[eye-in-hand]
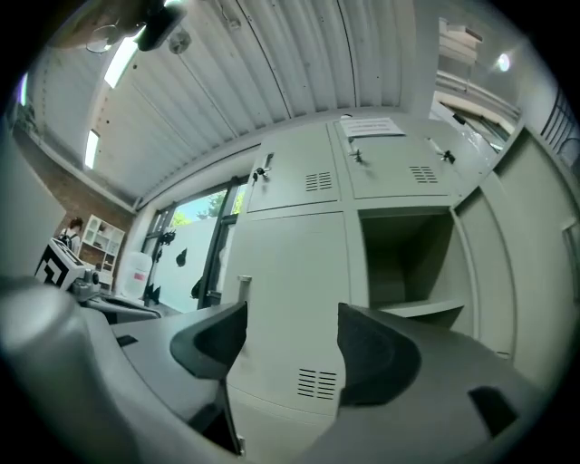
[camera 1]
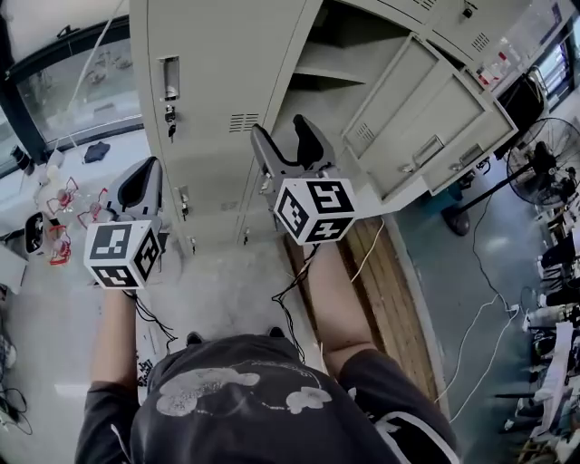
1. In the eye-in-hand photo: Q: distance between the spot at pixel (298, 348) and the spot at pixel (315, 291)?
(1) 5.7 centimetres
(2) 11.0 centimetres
(2)
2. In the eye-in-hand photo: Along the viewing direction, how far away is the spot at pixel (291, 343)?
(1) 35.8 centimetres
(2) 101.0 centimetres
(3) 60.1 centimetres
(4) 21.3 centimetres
(4)
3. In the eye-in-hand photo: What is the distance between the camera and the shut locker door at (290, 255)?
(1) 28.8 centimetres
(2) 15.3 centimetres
(1)
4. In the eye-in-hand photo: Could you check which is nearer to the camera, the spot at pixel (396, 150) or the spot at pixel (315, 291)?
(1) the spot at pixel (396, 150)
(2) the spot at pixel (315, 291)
(2)
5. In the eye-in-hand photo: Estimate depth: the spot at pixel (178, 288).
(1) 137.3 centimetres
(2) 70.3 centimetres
(1)
